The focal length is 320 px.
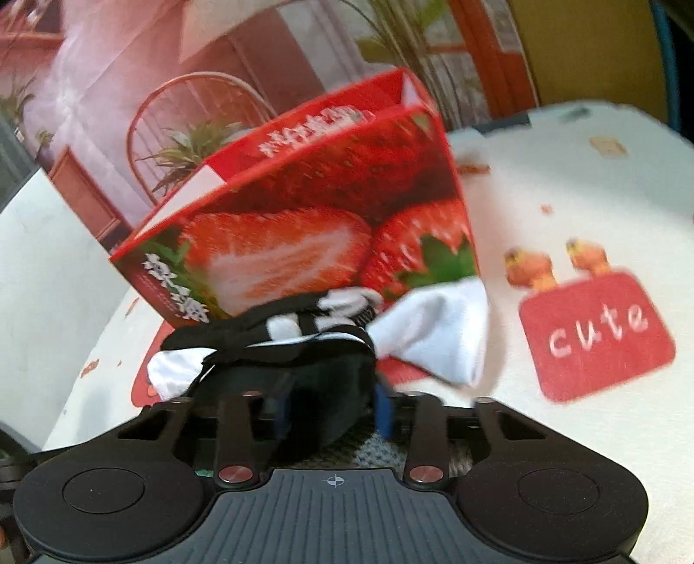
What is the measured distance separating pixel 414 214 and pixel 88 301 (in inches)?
50.59

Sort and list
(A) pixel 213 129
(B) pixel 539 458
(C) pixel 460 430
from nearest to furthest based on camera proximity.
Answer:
(B) pixel 539 458 < (C) pixel 460 430 < (A) pixel 213 129

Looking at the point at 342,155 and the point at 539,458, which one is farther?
the point at 342,155

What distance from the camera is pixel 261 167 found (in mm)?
179

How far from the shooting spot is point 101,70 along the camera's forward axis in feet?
1.55

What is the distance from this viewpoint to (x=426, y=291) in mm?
179

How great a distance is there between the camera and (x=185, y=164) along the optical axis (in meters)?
0.67

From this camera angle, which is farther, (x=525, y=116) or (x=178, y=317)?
(x=525, y=116)

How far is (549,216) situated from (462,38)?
442 millimetres

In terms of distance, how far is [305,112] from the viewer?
352mm

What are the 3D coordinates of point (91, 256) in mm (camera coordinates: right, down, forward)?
(-914, -170, 990)

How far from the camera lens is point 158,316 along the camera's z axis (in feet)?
1.45

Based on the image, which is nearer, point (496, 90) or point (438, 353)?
point (438, 353)

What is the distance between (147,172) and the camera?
0.69 meters

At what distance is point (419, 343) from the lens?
187 mm

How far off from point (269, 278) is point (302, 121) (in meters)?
0.24

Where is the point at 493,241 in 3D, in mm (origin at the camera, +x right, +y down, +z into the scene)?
(130, -47, 233)

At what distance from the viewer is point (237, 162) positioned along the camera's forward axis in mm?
417

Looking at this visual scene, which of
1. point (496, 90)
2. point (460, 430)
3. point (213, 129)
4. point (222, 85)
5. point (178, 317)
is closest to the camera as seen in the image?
point (460, 430)

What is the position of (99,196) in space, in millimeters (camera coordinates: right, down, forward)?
(-678, -306, 742)

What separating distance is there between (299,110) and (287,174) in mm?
236

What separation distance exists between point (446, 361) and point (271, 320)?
13.0 centimetres

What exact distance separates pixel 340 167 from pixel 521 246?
151 millimetres
